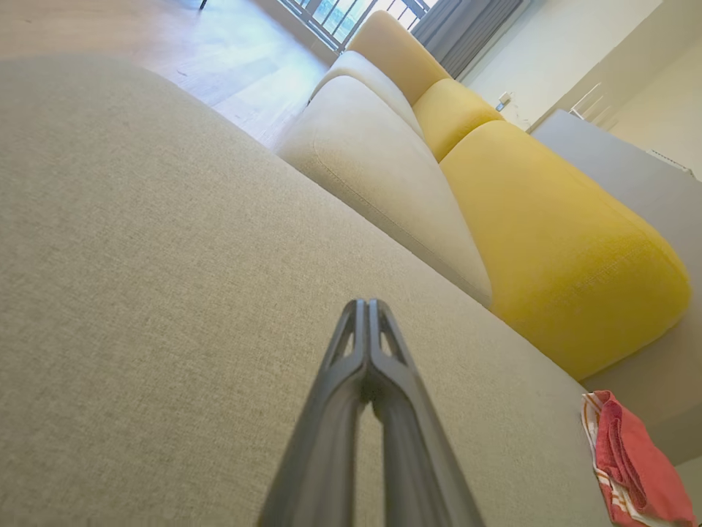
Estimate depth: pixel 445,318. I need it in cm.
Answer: 41.7
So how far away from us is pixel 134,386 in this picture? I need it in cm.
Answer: 17.1
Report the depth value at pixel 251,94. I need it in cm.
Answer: 154.4
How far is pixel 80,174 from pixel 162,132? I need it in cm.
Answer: 10.5
